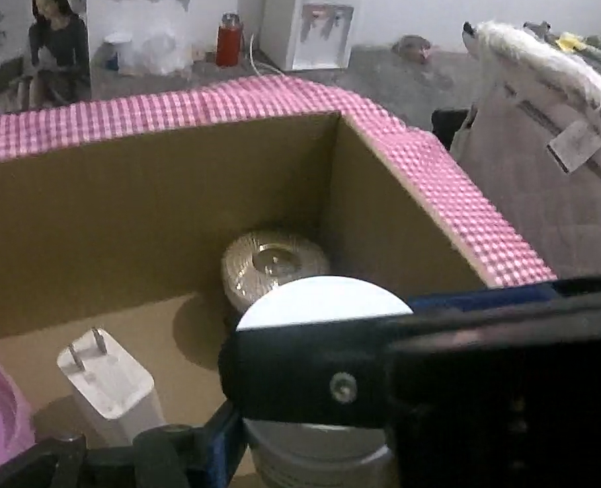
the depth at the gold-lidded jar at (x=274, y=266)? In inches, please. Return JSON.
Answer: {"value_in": 10.1}
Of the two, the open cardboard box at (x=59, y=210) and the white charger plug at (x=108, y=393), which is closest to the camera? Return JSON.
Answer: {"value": "white charger plug"}
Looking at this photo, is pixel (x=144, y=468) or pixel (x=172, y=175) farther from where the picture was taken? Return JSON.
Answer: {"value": "pixel (x=172, y=175)"}
